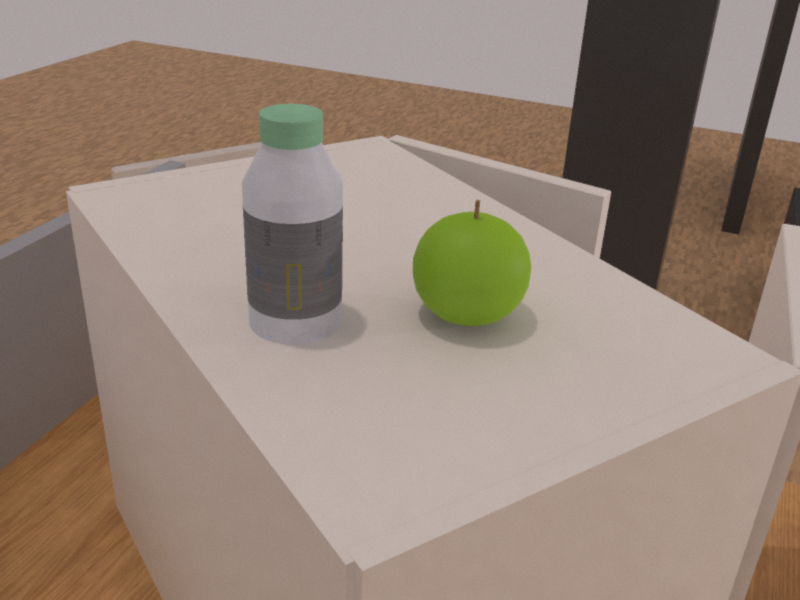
What depth does the camera see the bottle at? Use centimetres. Reply in plain English.
Measured from the camera, the bottle is 40.6 centimetres away.

How long is the bottle? Use centimetres. Reply in plain English.
Lengthwise, the bottle comes in at around 12.0 centimetres.

open gripper how much for the bottle? Use centimetres. Reply in plain English.
A grasp on the bottle requires a jaw opening of about 4.8 centimetres.

